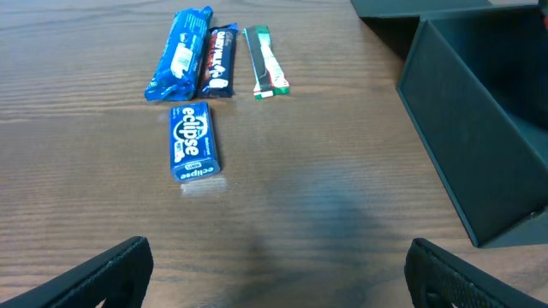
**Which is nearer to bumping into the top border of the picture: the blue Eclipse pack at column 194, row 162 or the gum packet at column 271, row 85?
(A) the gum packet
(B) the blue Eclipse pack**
A

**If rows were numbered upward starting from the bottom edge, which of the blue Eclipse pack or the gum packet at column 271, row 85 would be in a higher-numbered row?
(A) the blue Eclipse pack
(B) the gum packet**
B

